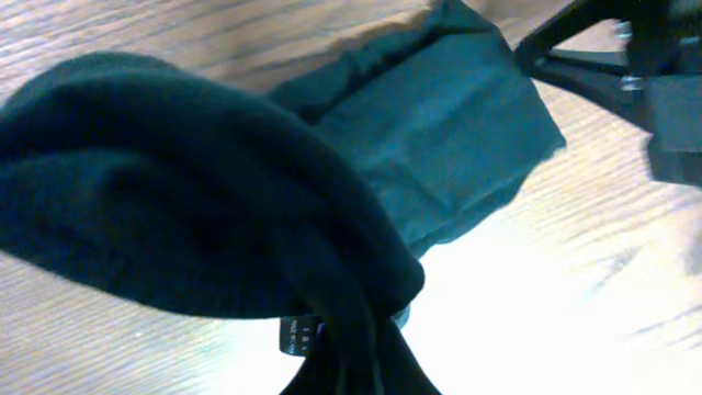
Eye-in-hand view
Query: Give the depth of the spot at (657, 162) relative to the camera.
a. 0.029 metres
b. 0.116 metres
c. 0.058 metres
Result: b
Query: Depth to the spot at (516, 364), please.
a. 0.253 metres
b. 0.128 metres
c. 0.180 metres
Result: a
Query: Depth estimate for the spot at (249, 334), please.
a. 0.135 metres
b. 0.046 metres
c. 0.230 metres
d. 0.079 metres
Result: c
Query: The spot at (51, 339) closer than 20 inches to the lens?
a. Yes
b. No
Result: a
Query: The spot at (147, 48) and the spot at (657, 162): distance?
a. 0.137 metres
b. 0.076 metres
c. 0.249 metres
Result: c
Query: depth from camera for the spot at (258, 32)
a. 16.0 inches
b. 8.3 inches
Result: b
